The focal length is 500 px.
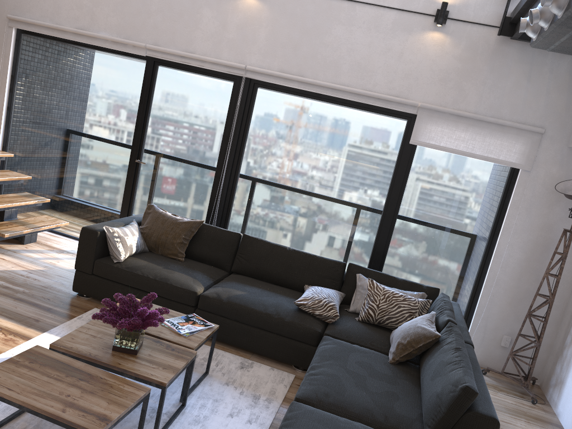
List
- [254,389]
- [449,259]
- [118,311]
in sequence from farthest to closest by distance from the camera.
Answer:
[449,259]
[254,389]
[118,311]

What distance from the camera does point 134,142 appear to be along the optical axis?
5062 millimetres

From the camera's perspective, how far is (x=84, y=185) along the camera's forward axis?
529cm

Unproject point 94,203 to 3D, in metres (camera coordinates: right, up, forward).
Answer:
(-2.04, 0.20, 5.28)

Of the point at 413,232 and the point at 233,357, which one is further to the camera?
the point at 413,232

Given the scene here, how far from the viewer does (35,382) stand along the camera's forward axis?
85.9 inches

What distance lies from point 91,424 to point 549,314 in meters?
3.52

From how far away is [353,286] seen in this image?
163 inches

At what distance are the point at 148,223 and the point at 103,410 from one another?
242cm

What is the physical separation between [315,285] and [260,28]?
2.40 m

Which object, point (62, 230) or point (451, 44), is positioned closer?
point (451, 44)

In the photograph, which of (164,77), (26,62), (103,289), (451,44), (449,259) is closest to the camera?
(103,289)

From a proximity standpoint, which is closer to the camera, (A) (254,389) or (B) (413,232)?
(A) (254,389)

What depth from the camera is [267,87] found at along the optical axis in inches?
185

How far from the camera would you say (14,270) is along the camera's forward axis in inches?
166

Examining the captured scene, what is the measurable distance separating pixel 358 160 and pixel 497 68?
1.38 metres

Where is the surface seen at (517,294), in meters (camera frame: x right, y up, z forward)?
(2.03, -0.64, 4.34)

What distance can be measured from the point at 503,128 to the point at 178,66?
10.0ft

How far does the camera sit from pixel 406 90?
4.34 m

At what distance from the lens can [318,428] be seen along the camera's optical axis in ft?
7.58

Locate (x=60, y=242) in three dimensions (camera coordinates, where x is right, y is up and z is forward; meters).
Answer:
(-2.36, -0.21, 5.16)

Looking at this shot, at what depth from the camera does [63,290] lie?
4.04 metres

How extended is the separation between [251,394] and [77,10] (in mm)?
4150
